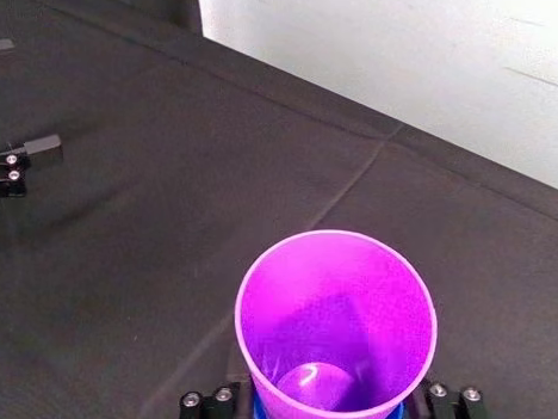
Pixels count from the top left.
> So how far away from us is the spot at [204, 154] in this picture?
It's about 41.9 centimetres away.
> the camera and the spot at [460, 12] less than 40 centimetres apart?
No.
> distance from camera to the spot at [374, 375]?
Looks like 18.3 centimetres.
